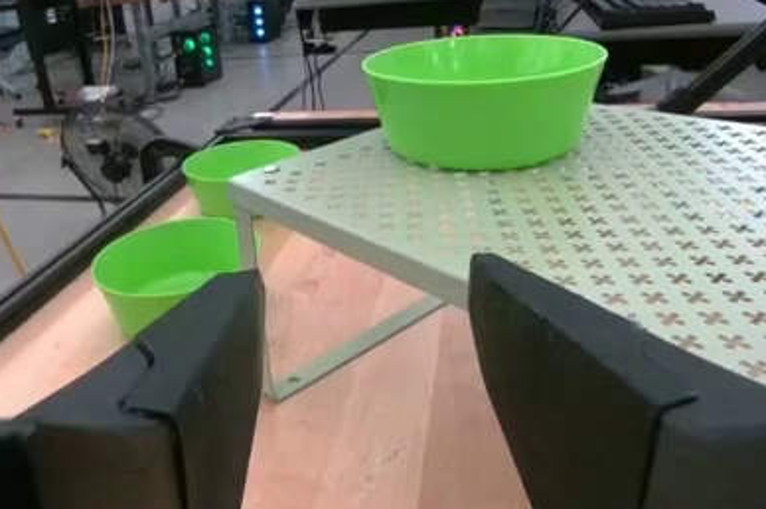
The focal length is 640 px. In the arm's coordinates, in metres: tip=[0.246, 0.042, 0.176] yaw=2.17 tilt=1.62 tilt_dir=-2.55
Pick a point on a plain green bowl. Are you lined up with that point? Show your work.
Plain green bowl: at (482, 97)
Going straight down, the gripper lands: below the picture
Gap right in the picture ~ 0.067 m
Gap up in the picture ~ 0.176 m
Picture right, in the arm's axes = (cos(yaw), sin(yaw)) = (cos(2.17), sin(2.17)) = (-0.564, 0.826)
Picture up, in the arm's axes = (-sin(yaw), cos(yaw)) = (-0.826, -0.564)
Move = gap right * picture right + gap up * picture up = 0.067 * (-0.564, 0.826) + 0.176 * (-0.826, -0.564) = (-0.183, -0.044) m
New position = tip + move = (0.246, 0.042) + (-0.183, -0.044) = (0.063, -0.002) m
Distance to move = sqrt((-0.183)**2 + (-0.044)**2) = 0.188 m
Lined up (within 0.02 m)? 0.188 >= 0.02, so no
